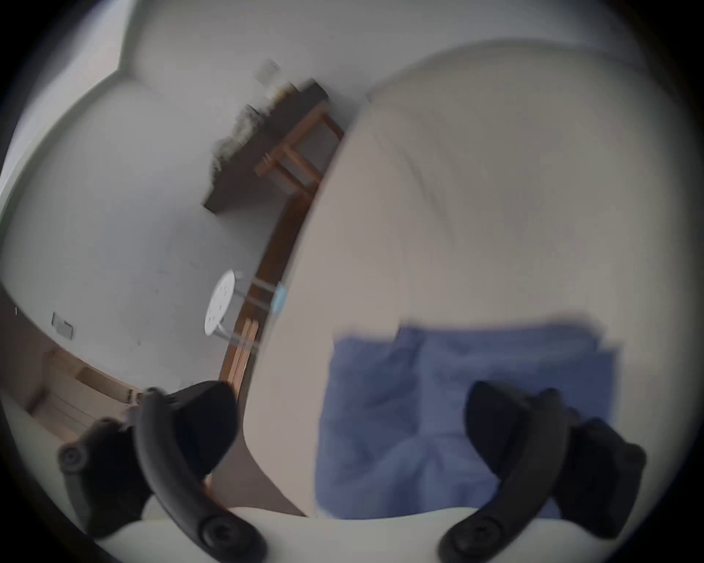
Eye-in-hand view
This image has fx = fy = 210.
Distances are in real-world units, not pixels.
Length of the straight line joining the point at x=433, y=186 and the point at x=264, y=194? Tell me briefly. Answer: About 1.672m apart.
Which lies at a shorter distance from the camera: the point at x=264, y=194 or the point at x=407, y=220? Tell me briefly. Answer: Going with the point at x=407, y=220.
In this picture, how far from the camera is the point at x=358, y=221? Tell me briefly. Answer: Roughly 0.320m from the viewpoint.
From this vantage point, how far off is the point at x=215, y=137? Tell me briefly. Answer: Roughly 1.157m from the viewpoint.
